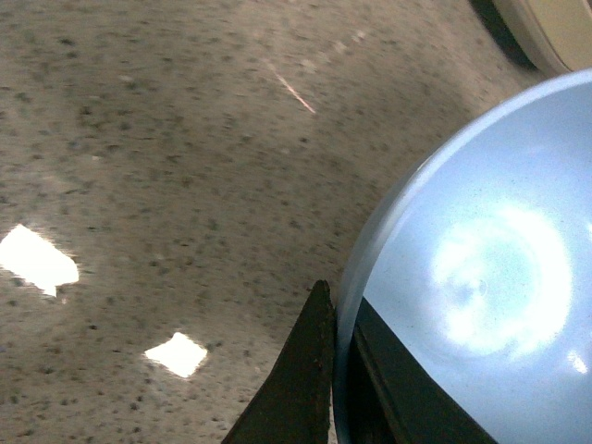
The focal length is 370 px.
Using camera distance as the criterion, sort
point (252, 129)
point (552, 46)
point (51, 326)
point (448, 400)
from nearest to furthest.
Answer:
point (448, 400) → point (51, 326) → point (252, 129) → point (552, 46)

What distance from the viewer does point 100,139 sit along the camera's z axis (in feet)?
0.357

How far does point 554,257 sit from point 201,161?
5.19 inches

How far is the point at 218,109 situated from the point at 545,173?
0.362 feet

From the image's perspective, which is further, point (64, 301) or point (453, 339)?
point (453, 339)

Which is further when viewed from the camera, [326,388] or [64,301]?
[64,301]

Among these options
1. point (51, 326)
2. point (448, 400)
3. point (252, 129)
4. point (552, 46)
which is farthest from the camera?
point (552, 46)

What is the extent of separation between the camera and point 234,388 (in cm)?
13.3

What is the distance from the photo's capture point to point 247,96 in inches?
5.08

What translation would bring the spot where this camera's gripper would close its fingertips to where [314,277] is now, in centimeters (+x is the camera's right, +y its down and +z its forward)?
(-0.3, 0.1, 4.4)

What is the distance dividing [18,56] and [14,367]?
0.086 metres

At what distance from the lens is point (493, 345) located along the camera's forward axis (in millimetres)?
136

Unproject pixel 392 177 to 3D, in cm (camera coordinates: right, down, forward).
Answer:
(4.2, -2.2, 16.1)

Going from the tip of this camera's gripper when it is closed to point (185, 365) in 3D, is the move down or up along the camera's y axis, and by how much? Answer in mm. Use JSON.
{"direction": "down", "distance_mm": 28}

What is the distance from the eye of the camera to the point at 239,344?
0.133 metres

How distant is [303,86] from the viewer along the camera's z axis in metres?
0.139

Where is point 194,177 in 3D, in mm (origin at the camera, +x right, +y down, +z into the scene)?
(-33, -17, 122)

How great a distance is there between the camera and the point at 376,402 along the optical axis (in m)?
0.063

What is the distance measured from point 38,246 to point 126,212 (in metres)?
0.025

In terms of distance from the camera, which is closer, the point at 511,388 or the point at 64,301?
the point at 64,301

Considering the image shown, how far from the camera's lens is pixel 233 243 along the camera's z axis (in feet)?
0.425

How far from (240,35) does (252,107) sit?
0.025 metres

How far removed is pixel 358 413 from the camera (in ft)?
0.240

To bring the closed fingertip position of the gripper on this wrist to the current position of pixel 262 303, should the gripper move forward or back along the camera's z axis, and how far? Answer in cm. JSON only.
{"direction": "forward", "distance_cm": 3.4}

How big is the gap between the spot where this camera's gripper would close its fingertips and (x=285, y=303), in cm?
4.3

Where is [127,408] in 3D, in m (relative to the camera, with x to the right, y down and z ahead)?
(-0.054, 0.058, 0.117)

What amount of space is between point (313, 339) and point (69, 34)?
107mm
